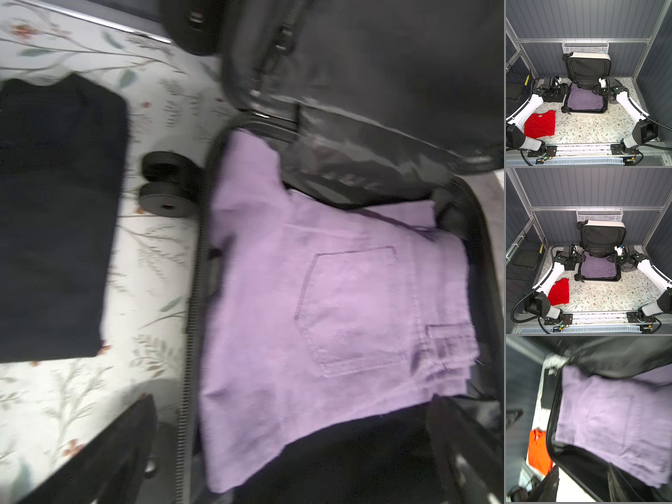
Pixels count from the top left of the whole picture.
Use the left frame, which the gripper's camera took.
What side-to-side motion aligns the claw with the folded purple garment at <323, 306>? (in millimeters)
Right by 39 millimeters.

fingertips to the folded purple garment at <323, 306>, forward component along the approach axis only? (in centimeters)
Approximately 19 centimeters.

